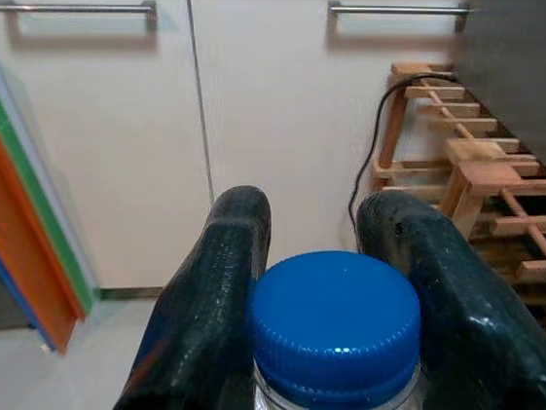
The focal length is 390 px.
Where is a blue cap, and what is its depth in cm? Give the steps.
Position in the image: (334, 324)
Edge pixels: (252, 330), (419, 330)
Size in pixels = 419 - 252 = 167 px
Actual size: about 2.6 cm
Depth = focal length * actual size / size in pixels = 390 * 2.6 / 167 = 6.1 cm
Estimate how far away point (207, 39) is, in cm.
57.0
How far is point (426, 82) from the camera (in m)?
0.571
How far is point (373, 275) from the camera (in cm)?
6.9
